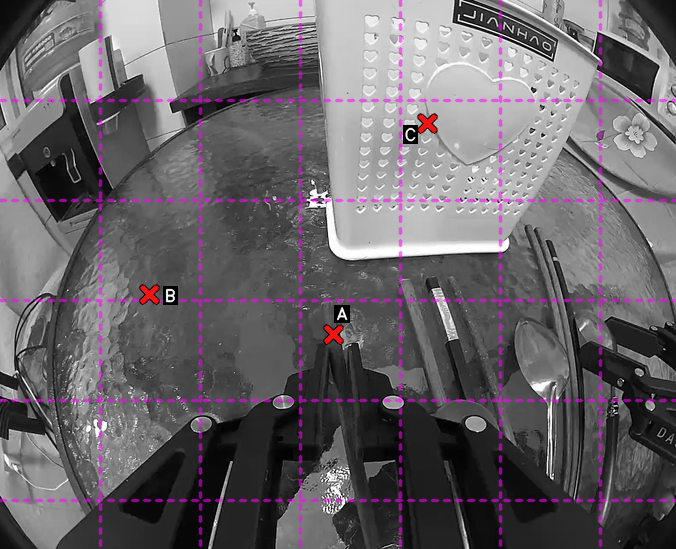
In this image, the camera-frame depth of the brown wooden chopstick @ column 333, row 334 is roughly 13.7 cm.
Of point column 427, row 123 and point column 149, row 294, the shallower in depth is point column 427, row 123.
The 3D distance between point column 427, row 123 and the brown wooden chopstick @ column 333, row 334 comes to 11.1 cm.
